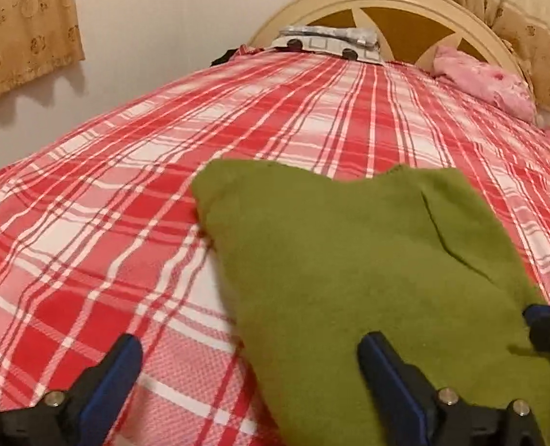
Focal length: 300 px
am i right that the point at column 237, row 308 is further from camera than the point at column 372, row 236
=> nope
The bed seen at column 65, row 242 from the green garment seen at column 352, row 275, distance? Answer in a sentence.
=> They're about 21.8 cm apart.
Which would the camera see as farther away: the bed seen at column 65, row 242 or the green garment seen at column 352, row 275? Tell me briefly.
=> The bed.
